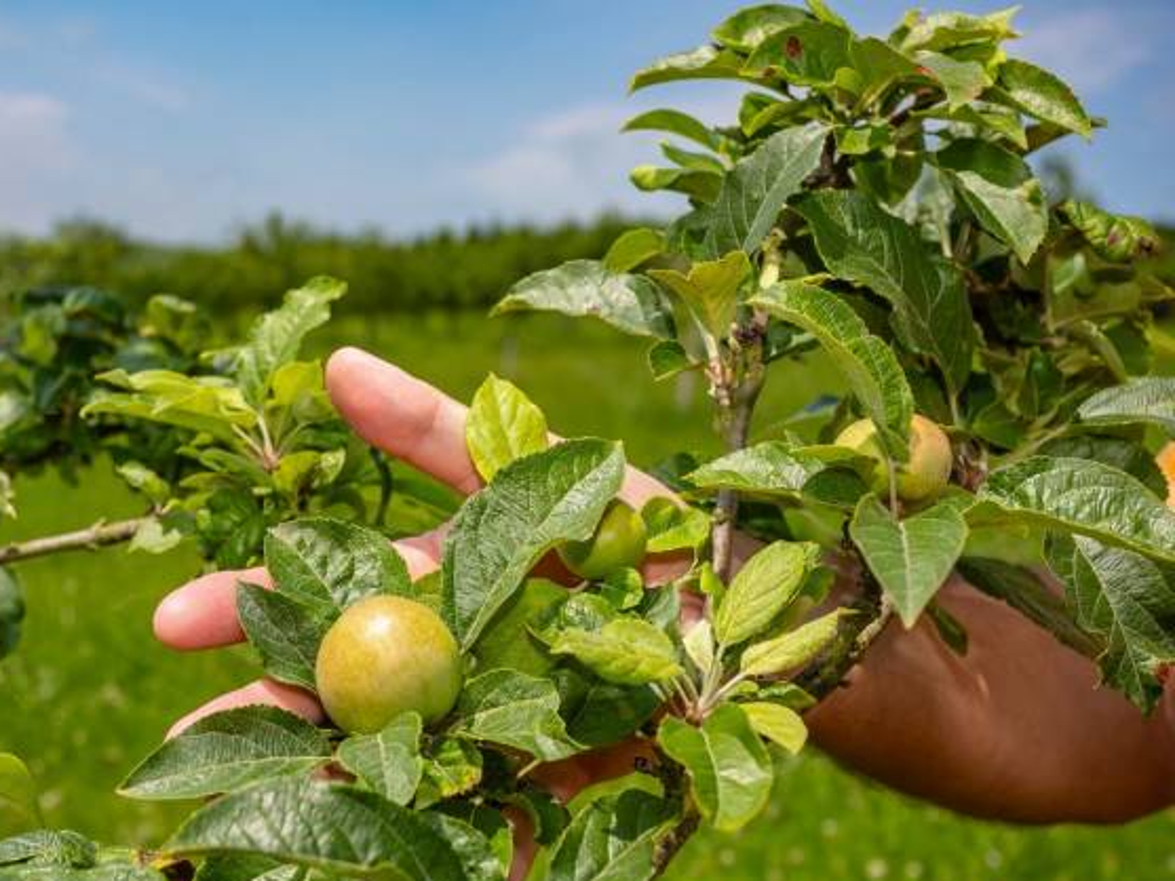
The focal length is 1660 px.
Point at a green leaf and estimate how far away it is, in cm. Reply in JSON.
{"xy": [330, 837], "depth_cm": 40.8}
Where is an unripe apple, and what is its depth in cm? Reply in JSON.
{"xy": [387, 664], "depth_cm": 46.7}
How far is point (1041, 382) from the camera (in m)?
0.604
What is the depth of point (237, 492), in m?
0.667
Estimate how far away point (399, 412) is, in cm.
59.5
